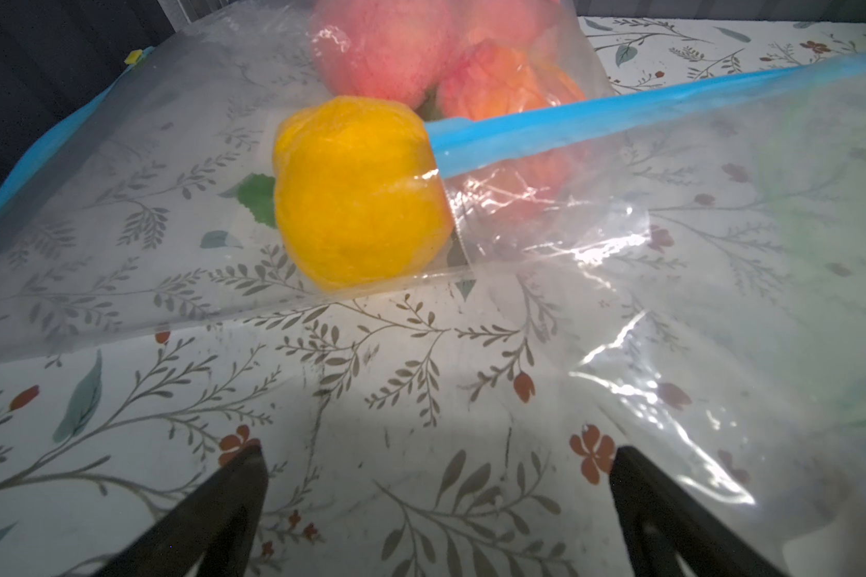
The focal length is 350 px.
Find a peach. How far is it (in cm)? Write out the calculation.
Location: (381, 21)
Edge pixels: (312, 18), (454, 43)
Size in the image = √((454 − 312)² + (43 − 18)²) = 144 px
True size ≈ 6.0 cm
Depth = focal length × true size / size in the image = 350 × 6.0 / 144 = 14.6 cm
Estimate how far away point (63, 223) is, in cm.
18.7
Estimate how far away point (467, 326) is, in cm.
15.1
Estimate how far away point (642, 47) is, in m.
0.28
